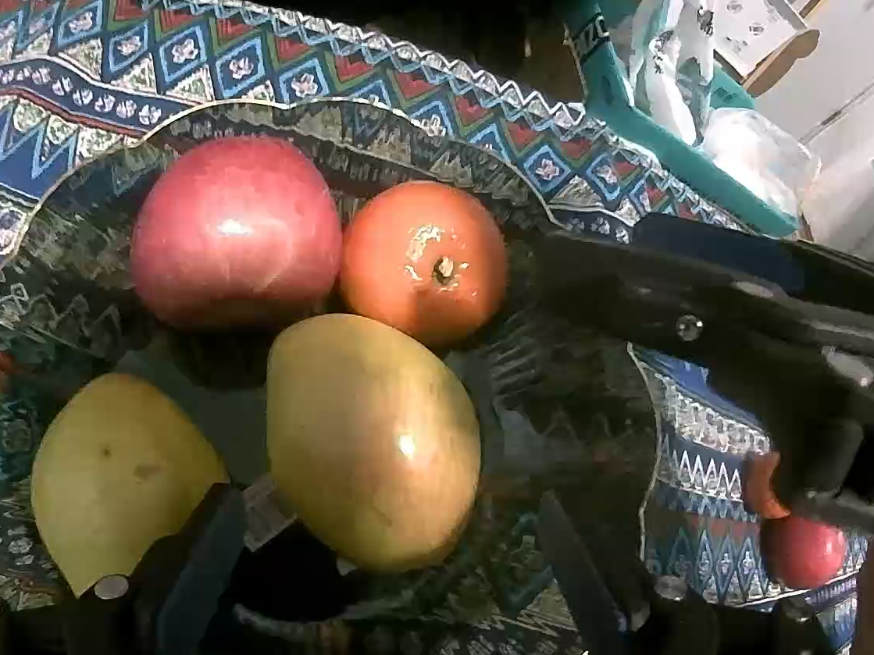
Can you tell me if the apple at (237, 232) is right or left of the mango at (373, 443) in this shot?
left
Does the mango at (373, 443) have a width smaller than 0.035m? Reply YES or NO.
NO
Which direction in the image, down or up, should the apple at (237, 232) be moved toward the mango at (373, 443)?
down
